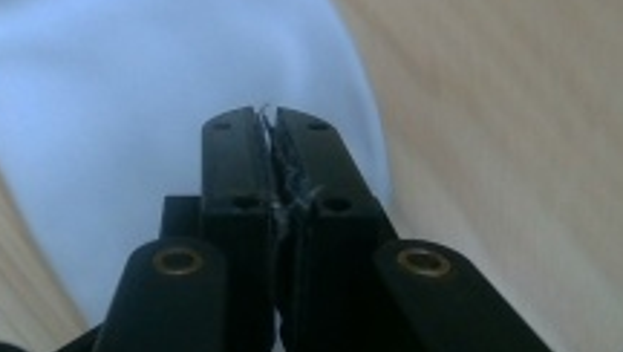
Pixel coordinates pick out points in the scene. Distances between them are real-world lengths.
Pixel [361, 119] and pixel [235, 163] sit about 6.3 centimeters from each other.
Pixel [361, 119] is at a depth of 14.7 centimeters.
In camera coordinates, pixel [67, 191] has a depth of 12.5 centimeters.
Along the camera's viewing axis, pixel [194, 313] is 6.3 centimeters out.
The depth of pixel [67, 310] is 12.0 centimeters.
